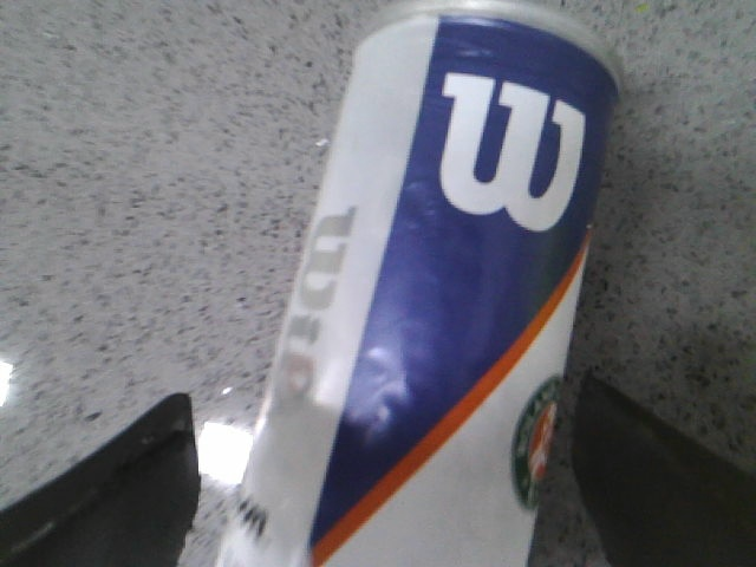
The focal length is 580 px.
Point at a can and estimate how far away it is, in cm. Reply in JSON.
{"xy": [403, 434], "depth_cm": 11.8}
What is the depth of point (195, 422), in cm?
20.5
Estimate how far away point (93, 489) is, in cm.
8.0
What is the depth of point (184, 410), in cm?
10.7
